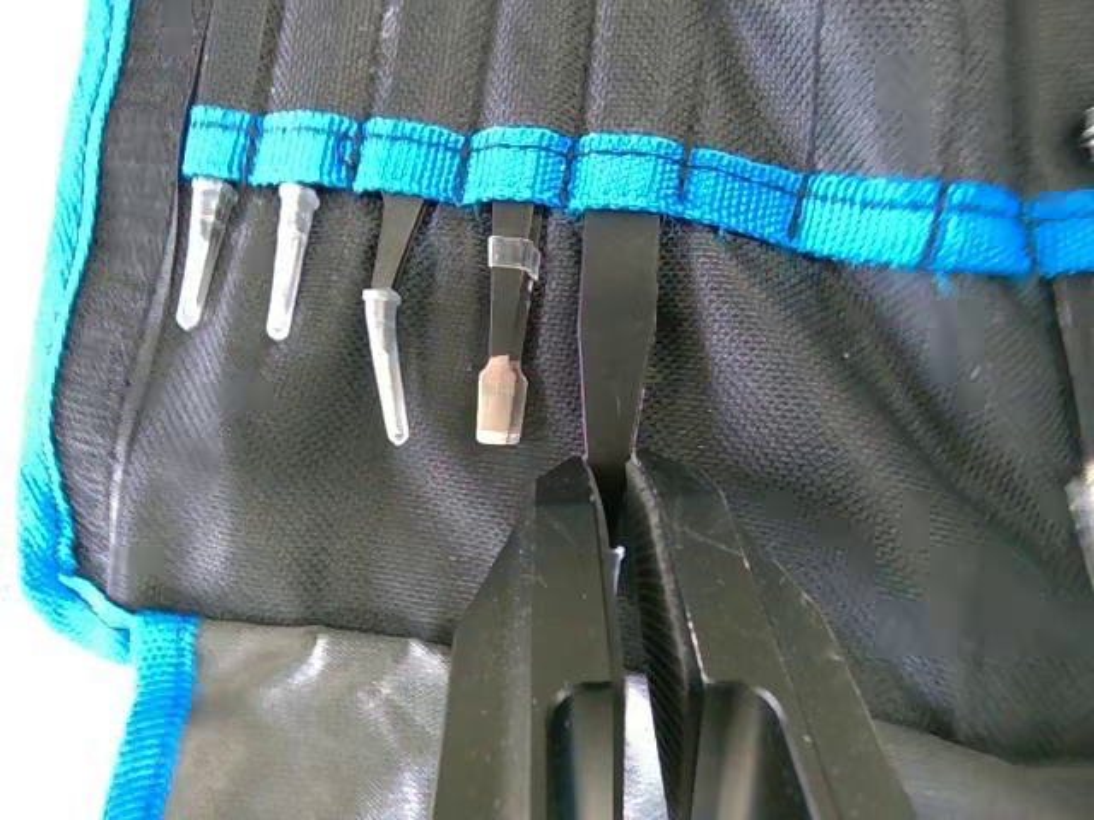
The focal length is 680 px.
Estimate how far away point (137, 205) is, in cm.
11.5
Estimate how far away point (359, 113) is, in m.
0.109
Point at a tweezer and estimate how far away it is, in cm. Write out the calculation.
Location: (616, 325)
Edges: (608, 504), (622, 212)
Size in pixels = √((622 − 608)² + (504 − 212)²) = 292 px
Physical size ≈ 4.5 cm
Distance from the camera = focal length × physical size / size in pixels = 680 × 4.5 / 292 = 10.5 cm
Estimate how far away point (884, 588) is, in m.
0.102
